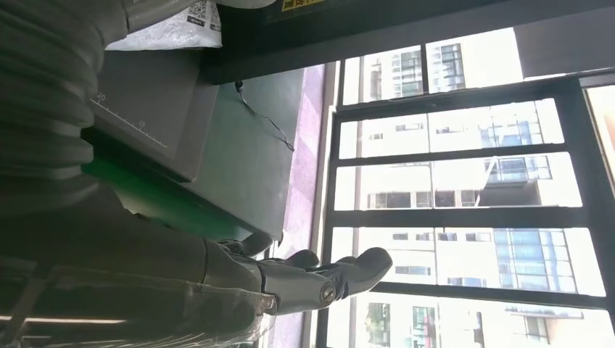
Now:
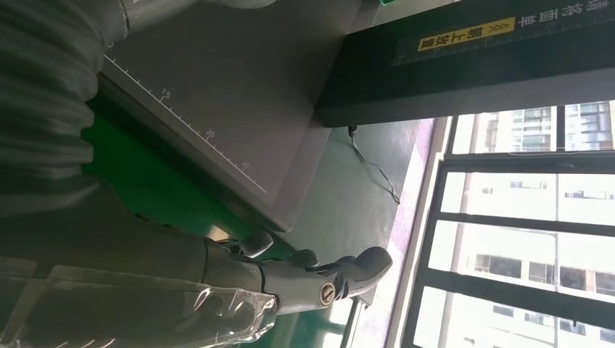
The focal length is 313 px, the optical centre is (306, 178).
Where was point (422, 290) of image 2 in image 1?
[332, 230]
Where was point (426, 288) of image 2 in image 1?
[335, 229]
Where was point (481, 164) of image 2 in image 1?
[368, 112]
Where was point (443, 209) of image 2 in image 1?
[341, 157]
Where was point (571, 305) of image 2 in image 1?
[442, 217]
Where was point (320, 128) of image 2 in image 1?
[208, 86]
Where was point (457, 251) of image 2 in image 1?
[358, 192]
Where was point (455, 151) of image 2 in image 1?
[345, 102]
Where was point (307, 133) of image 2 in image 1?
[196, 91]
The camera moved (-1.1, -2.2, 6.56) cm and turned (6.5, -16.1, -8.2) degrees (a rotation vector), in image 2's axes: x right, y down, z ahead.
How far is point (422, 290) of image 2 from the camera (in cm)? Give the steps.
Same point in image 1: (332, 230)
Lens distortion: small
Corrected for the turn = (332, 230) rotated by (-6.5, 16.1, 8.2) degrees = (416, 282)
Parallax in y = 282 - 290 = -8 px, too small to triangulate
Depth ≈ 173.6 cm
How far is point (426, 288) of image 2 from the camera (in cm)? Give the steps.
Same point in image 1: (335, 229)
Lens distortion: small
Corrected for the turn = (335, 229) rotated by (-6.5, 16.1, 8.2) degrees = (419, 282)
Parallax in x = 419 - 426 = -7 px, too small to triangulate
Depth ≈ 172.8 cm
